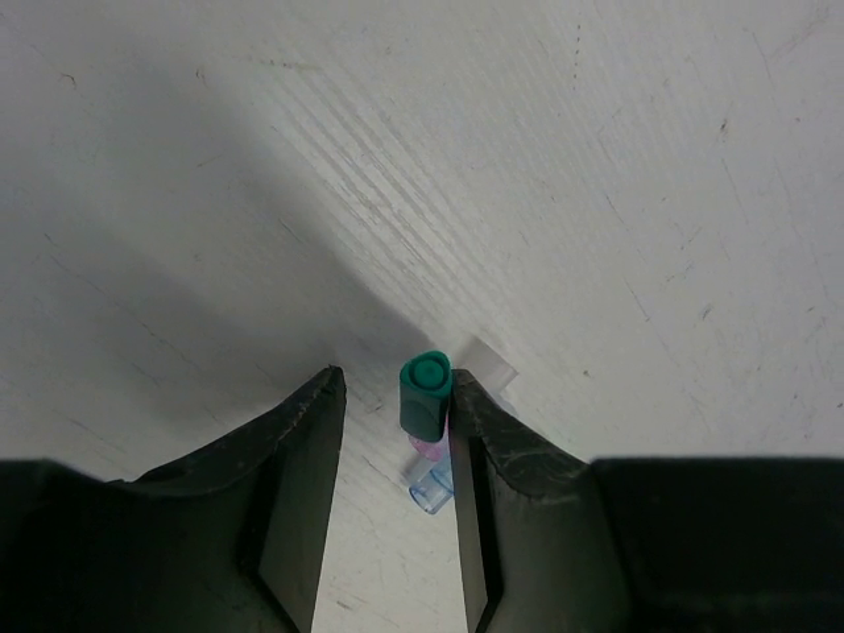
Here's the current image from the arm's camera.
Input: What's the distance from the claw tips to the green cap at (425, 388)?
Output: 1.7 centimeters
